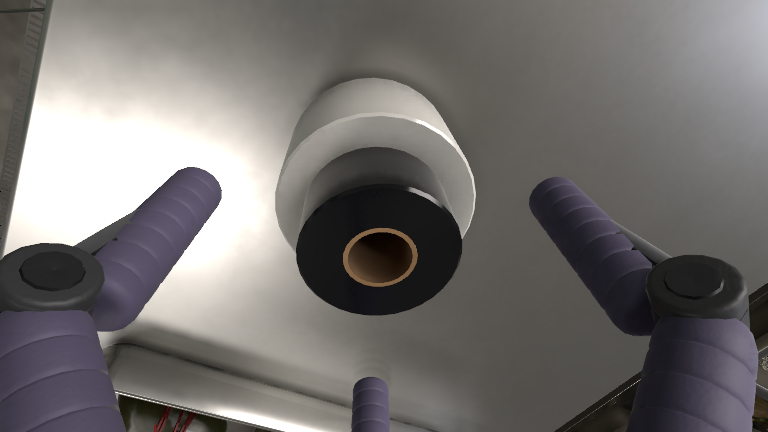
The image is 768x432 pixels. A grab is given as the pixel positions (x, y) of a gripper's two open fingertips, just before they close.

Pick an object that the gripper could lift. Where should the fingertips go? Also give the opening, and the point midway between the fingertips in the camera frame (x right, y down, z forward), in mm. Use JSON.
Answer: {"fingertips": [[264, 208], [494, 181]], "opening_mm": 90, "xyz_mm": [-1, -8, 155]}

